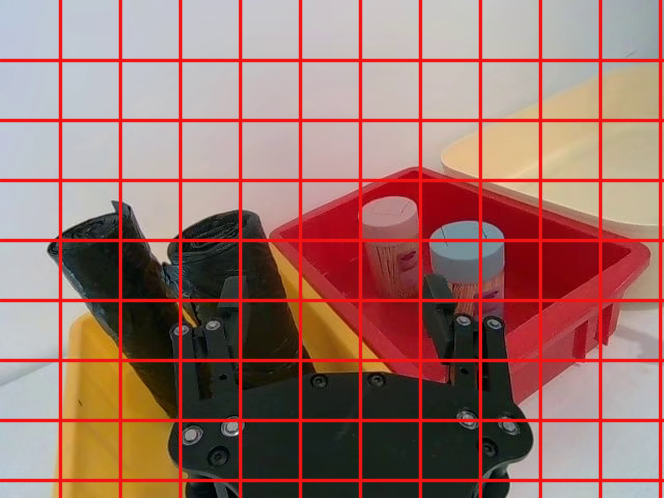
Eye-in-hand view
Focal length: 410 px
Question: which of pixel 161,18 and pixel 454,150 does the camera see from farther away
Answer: pixel 454,150

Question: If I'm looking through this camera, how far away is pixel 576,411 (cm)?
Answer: 26.8

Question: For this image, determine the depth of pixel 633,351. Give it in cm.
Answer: 30.1

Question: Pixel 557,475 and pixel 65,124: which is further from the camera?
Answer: pixel 65,124

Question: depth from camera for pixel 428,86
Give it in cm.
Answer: 48.4

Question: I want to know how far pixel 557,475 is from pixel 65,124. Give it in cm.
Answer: 42.0

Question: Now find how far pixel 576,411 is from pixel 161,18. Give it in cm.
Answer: 42.0

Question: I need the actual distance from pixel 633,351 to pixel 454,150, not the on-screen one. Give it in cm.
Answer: 27.2

